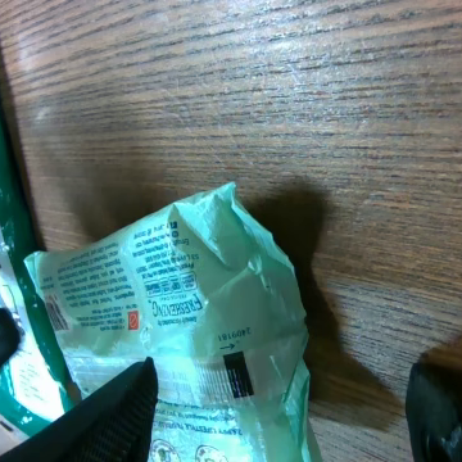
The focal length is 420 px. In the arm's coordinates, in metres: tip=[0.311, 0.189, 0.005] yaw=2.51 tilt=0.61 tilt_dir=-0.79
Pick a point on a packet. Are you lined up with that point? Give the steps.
Packet: pixel (176, 293)
Spot straight below the gripper: (292, 371)
Offset right in the picture: about -0.026 m
Offset up in the picture: about 0.017 m
Picture right, in the arm's axes = (cos(yaw), sin(yaw)) = (cos(2.51), sin(2.51)) = (-0.807, 0.590)
Picture up, in the arm's axes = (-sin(yaw), cos(yaw)) = (-0.590, -0.807)
Move = offset right * picture right + offset up * picture up = -0.026 * (-0.807, 0.590) + 0.017 * (-0.590, -0.807) = (0.011, -0.029) m
Target = tip + move = (0.311, 0.189) + (0.011, -0.029) = (0.322, 0.160) m
Length of the move = sqrt(0.011^2 + (-0.029)^2) = 0.031 m
Lined up (within 0.02 m)? 0.031 >= 0.02, so no
